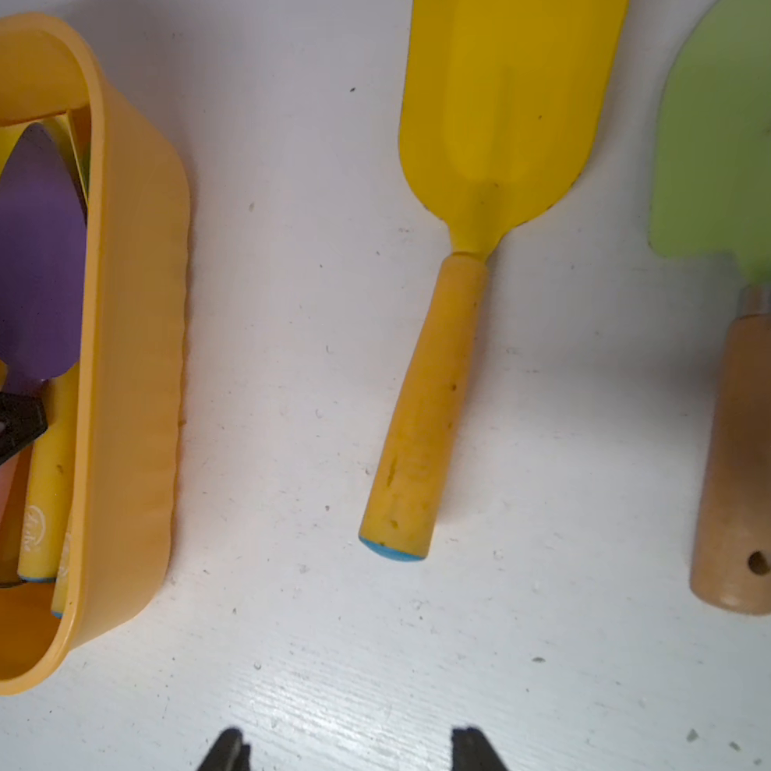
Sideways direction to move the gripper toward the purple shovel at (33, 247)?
left
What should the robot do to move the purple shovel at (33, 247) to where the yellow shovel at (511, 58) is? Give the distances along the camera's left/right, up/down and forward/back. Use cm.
right by 19.2 cm, up by 4.4 cm, back by 4.4 cm
